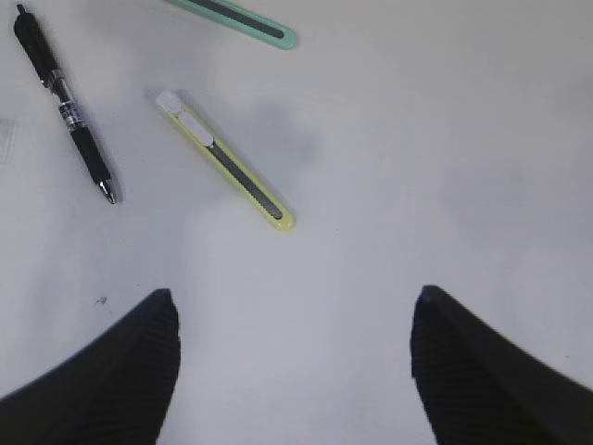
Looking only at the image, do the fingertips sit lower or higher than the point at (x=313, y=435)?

higher

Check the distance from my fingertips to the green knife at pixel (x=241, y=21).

26.1 centimetres

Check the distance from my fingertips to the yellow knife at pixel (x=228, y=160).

21.0 centimetres

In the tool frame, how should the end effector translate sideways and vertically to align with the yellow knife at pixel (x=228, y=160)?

4.2 centimetres to the left and 3.0 centimetres down

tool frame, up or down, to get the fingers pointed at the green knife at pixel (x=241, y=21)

up

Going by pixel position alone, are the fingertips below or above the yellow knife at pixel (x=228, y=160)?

below

